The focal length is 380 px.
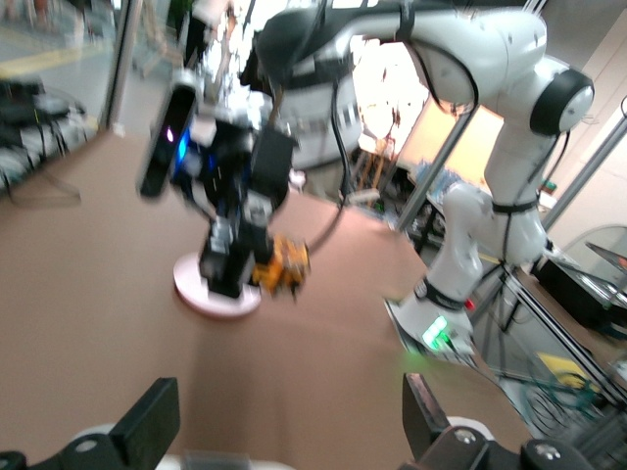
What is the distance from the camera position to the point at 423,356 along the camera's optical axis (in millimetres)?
954

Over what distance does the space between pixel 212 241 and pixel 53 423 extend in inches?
13.15

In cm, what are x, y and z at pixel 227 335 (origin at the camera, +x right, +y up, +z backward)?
(-17.4, -18.8, -74.1)

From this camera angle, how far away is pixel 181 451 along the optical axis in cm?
51.6

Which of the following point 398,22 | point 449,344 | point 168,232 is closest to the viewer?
point 398,22

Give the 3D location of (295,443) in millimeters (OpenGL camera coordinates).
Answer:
(-34, -324, -600)

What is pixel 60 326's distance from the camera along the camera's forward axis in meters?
0.604

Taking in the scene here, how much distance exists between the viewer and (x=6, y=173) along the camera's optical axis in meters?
0.889

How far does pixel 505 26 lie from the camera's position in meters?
0.507

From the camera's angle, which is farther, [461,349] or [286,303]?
[461,349]

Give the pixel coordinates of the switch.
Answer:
[284, 267]

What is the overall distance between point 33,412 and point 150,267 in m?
0.368

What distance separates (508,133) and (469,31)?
0.872 ft

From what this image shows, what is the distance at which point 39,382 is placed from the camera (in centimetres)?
51.8

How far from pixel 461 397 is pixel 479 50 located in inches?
28.97

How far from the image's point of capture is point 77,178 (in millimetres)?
995

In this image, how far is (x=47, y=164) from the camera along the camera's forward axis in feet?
3.250

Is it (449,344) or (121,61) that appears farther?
(121,61)
